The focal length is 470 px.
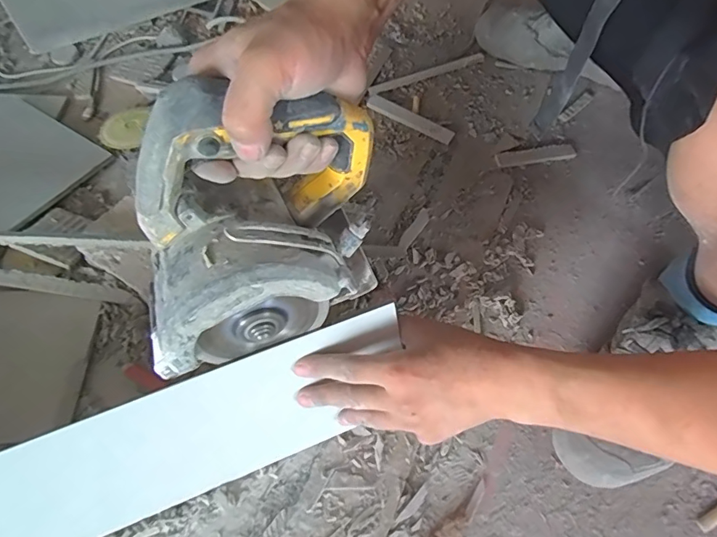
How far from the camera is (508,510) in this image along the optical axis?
1.314 feet

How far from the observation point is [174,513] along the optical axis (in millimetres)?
407

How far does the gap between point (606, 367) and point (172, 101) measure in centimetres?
30.6

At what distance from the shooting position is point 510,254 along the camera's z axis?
20.40 inches

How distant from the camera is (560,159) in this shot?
58.6 cm

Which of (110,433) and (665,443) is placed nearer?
(665,443)

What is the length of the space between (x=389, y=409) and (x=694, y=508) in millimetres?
291

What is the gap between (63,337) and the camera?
48.3 centimetres

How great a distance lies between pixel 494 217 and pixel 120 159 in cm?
46.7

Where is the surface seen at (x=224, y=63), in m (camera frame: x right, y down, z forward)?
(-0.073, -0.112, 0.256)

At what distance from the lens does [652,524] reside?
395 millimetres

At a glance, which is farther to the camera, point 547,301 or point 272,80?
point 547,301

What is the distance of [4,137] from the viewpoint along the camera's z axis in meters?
0.61

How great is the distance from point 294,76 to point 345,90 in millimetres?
54

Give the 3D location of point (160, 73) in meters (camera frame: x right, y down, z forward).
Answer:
(-0.281, -0.277, 0.669)

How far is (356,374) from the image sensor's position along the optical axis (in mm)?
343

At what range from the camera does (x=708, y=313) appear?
1.240 ft

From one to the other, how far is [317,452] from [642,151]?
0.53m

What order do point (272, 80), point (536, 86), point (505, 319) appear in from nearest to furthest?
1. point (272, 80)
2. point (505, 319)
3. point (536, 86)

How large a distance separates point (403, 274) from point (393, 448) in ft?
0.59

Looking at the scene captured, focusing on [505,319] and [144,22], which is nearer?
[505,319]

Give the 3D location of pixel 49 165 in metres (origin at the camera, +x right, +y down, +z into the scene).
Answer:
(-0.377, -0.125, 0.578)

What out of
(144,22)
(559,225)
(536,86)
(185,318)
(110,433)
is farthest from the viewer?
(144,22)
